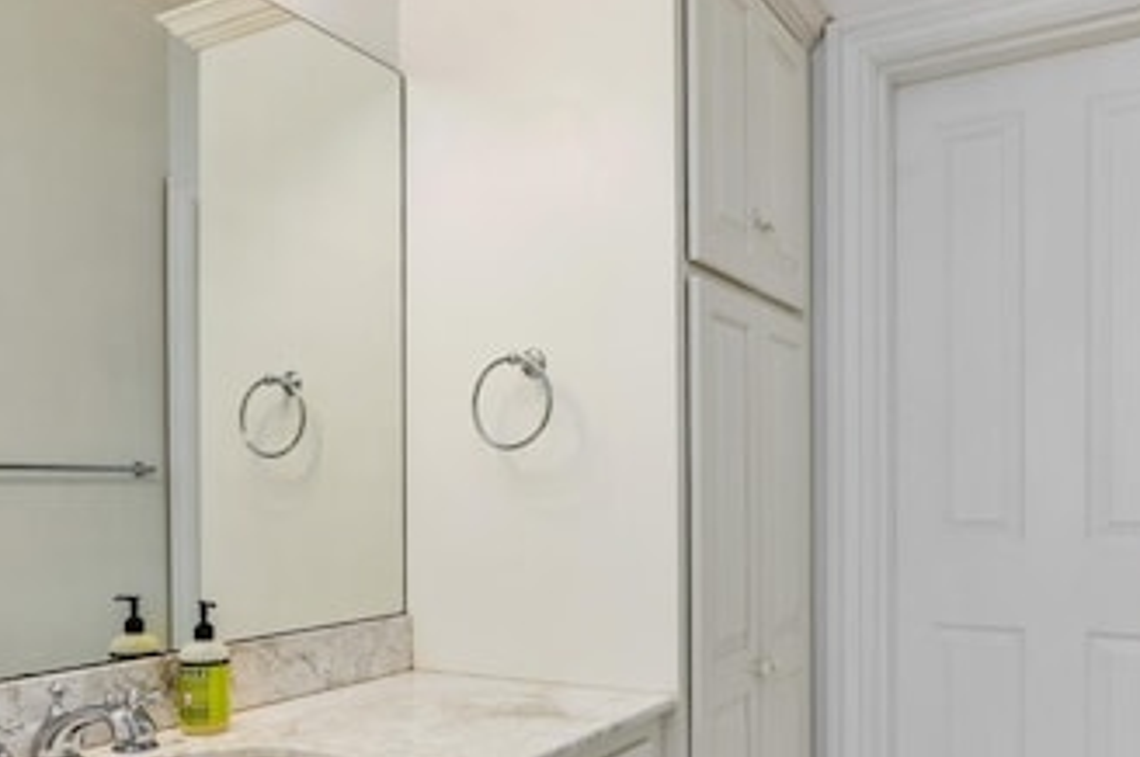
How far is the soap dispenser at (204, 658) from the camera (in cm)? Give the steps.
Opposite edges: (204, 599), (204, 735)
Real span ≈ 18.7 cm
Span in pixels = 735 - 599 = 136 px
Focal length ≈ 1050 px
Depth = focal length · real span / span in pixels = 1050 · 18.7 / 136 = 144.4 cm
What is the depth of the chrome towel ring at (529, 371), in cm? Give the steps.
Opposite edges: (513, 351), (513, 453)
Real span ≈ 17.5 cm
Span in pixels = 453 - 351 = 102 px
Depth = focal length · real span / span in pixels = 1050 · 17.5 / 102 = 180.1 cm
